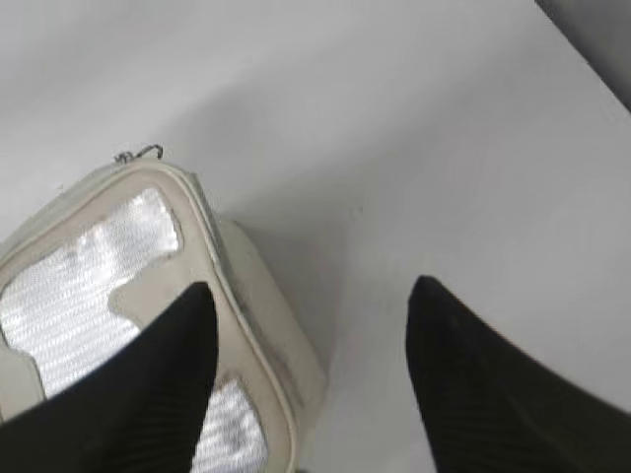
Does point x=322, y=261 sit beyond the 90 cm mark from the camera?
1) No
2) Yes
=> 1
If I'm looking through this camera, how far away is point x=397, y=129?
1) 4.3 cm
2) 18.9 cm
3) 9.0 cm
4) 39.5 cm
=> 4
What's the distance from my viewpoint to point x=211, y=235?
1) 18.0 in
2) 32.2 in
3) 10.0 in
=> 3
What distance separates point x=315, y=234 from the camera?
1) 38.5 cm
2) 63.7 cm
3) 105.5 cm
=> 1
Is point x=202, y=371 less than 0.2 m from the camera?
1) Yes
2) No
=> 1
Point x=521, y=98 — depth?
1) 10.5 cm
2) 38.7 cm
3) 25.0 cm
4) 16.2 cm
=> 2
